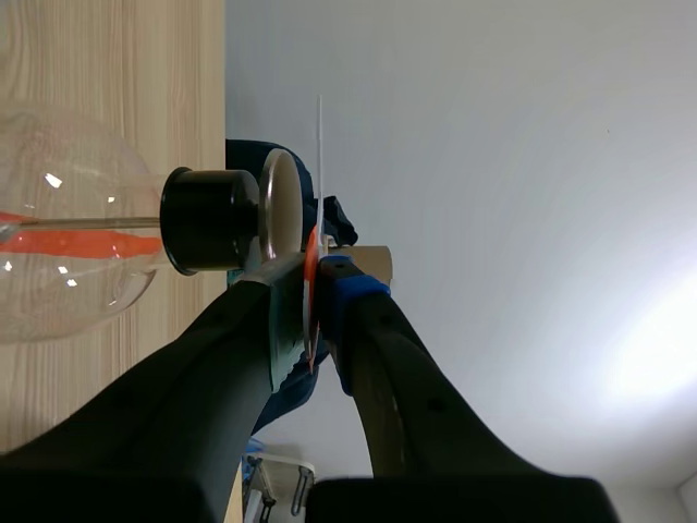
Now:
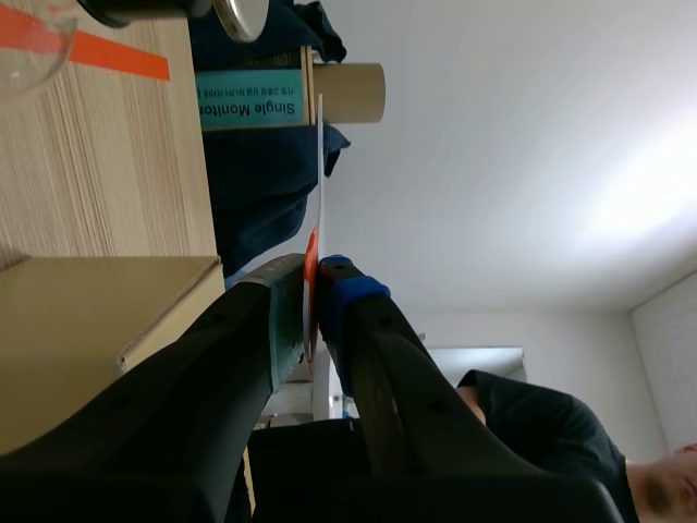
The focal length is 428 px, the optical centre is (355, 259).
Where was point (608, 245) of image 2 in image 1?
[632, 410]
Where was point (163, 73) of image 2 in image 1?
hidden
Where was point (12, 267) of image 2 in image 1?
hidden
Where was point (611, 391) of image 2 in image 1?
out of view
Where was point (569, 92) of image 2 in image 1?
[563, 262]
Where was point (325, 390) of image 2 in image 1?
out of view
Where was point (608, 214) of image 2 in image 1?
[625, 376]
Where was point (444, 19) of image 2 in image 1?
[443, 204]
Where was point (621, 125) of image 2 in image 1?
[618, 291]
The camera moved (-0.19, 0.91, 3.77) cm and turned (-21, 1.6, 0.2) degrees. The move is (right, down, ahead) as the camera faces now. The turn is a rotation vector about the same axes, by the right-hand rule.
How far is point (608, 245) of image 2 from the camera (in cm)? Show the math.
In image 1: (632, 410)
Lens distortion: small
Corrected for the turn = (632, 410) rotated by (21, -1.6, -0.2) degrees = (601, 245)
Parallax in x = 601 - 608 = -7 px, too small to triangulate
Estimated depth ≈ 179.8 cm
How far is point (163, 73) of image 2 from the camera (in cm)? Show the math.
In image 1: hidden, so can't triangulate
Estimated depth ≈ 37.4 cm
